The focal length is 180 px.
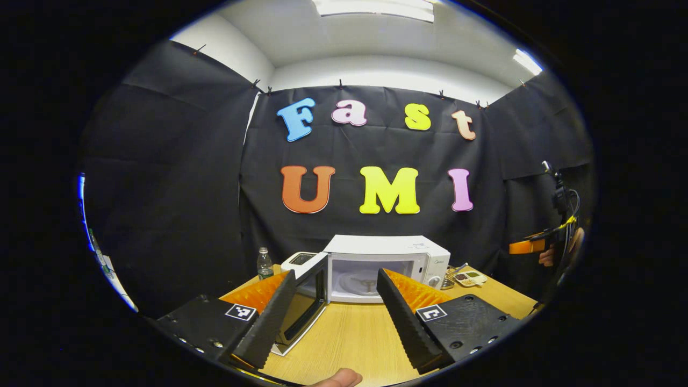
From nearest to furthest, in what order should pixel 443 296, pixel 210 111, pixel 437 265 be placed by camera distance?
1. pixel 443 296
2. pixel 437 265
3. pixel 210 111

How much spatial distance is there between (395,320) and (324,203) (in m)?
0.83

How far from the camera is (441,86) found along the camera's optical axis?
38.38 inches

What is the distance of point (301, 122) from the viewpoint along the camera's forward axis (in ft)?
3.14

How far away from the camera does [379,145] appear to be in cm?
93.4

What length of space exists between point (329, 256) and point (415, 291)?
1.320 ft

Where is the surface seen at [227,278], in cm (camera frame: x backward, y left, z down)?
(-71.6, 65.5, 54.3)

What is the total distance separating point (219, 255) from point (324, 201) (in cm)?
68.8

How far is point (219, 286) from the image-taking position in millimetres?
647

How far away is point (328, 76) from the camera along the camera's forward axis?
3.436 feet

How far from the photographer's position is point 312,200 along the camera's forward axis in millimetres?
901

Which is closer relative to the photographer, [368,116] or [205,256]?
[205,256]

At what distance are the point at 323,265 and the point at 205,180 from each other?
28.99 inches

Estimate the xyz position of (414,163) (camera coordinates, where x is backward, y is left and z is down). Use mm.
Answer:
(-901, -413, -202)

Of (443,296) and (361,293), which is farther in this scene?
(361,293)

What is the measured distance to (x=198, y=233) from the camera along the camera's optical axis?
608 millimetres

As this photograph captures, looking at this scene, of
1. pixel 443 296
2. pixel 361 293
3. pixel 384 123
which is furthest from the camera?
pixel 384 123

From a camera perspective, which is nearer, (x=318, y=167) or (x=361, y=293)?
(x=361, y=293)

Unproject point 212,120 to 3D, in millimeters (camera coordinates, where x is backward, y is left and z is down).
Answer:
(-636, 691, -454)

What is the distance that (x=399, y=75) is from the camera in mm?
1019

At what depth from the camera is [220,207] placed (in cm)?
74.7

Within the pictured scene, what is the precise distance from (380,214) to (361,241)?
308mm

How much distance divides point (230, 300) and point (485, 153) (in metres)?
1.32
